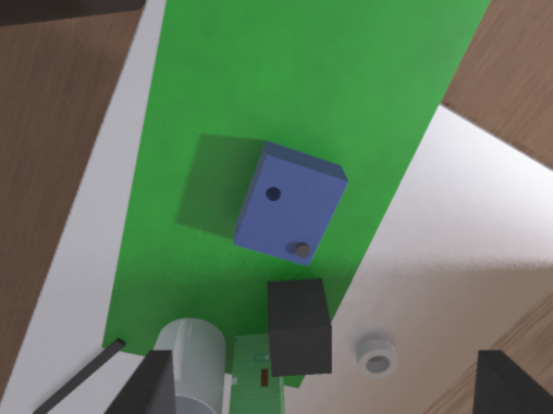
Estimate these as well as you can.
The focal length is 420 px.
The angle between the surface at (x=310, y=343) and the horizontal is 0°.
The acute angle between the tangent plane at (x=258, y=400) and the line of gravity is 0°.
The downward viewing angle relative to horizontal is 63°.
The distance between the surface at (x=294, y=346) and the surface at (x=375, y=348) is 150 mm.
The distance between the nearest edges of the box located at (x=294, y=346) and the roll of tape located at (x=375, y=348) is 68 mm.
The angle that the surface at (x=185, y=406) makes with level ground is 88°.
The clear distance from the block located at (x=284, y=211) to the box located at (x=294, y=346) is 48 mm.
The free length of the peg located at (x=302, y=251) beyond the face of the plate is 7 mm.
